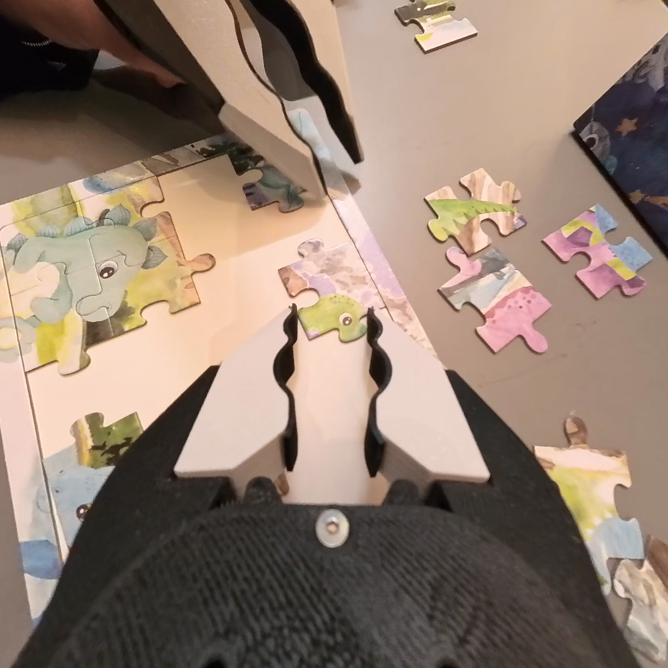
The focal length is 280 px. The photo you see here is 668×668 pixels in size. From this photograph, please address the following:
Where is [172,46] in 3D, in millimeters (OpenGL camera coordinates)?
(-63, 112, -109)

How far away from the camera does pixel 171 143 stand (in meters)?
0.18

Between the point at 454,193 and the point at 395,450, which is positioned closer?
the point at 395,450

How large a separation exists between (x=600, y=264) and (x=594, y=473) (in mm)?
117

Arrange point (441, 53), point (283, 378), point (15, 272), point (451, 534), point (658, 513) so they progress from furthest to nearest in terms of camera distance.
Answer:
point (441, 53), point (15, 272), point (658, 513), point (283, 378), point (451, 534)

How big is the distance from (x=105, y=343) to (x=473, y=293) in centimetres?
20.4

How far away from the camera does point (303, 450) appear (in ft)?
0.46

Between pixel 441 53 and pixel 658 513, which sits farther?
pixel 441 53

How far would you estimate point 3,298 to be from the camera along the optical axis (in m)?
0.15

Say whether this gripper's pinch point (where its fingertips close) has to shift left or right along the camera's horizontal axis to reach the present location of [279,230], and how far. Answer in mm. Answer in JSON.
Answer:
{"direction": "left", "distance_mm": 33}

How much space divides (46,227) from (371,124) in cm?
21.1

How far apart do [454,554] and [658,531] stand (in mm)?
169

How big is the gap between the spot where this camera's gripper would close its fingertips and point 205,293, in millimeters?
73

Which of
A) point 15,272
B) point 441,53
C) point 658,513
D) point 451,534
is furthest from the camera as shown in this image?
point 441,53

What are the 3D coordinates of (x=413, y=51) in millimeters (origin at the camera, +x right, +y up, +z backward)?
(58, 206, -205)

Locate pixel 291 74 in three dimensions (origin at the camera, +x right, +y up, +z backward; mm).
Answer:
(-24, 146, -158)

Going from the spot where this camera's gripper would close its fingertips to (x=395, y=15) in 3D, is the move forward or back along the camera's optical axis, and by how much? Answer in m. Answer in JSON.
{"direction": "forward", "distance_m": 0.061}

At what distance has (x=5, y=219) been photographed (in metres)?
0.17

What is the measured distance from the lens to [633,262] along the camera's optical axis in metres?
0.17

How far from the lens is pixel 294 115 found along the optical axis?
0.19 m

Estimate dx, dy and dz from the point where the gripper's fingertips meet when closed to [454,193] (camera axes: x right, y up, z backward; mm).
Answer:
(76, 74, -25)

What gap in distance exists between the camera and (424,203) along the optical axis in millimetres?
175

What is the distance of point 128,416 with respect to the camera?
14.1cm

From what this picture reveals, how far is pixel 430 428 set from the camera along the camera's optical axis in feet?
0.24

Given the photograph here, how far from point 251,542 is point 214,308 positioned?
0.13 metres

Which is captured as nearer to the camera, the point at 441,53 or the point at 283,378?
the point at 283,378

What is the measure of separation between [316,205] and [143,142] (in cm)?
12.0
